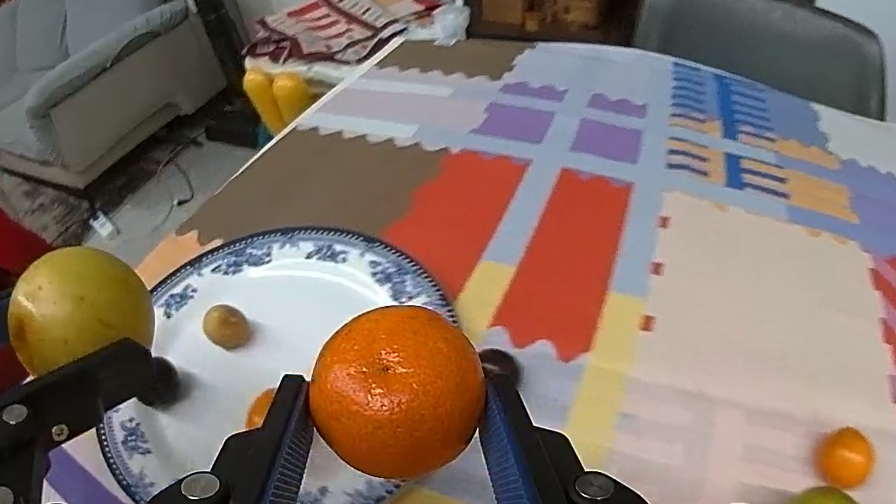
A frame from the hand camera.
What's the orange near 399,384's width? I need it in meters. roughly 0.039 m
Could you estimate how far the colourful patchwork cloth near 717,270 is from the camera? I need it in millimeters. roughly 301 mm
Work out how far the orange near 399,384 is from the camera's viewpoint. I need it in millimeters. roughly 103 mm
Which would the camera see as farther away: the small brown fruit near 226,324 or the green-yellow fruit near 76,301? the small brown fruit
